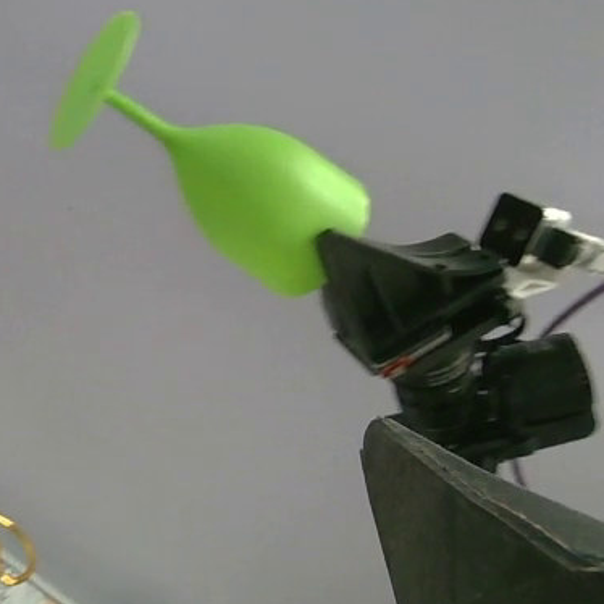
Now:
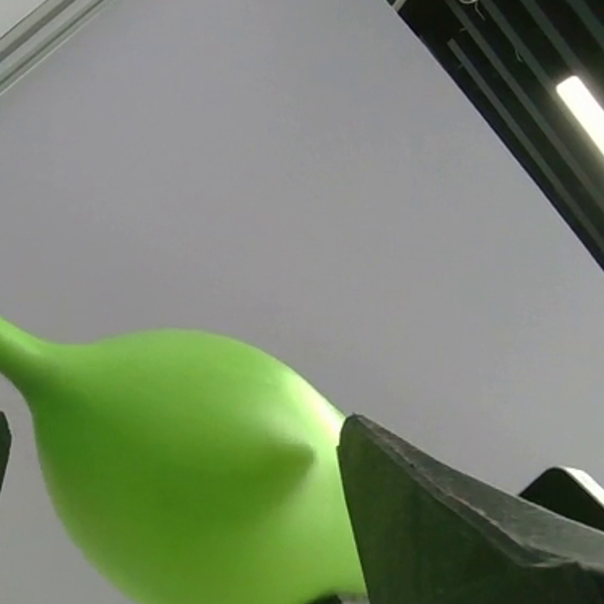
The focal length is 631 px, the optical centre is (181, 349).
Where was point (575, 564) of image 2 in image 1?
on the gripper
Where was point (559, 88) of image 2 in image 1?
out of view
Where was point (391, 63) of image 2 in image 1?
out of view
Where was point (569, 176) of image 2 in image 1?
out of view
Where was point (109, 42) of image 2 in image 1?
out of view
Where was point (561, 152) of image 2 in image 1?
out of view
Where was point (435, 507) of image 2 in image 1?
on the gripper
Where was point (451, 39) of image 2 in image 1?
out of view
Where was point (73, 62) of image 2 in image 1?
out of view
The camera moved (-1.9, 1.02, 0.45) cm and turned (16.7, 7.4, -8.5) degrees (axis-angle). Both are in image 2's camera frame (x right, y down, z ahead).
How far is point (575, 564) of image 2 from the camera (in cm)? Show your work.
Same point in image 1: it moves with the camera, so can't triangulate
Depth by eye ≈ 6.2 cm
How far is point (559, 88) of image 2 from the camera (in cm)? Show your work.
Same point in image 1: out of view, so can't triangulate
Depth by eye ≈ 294.2 cm
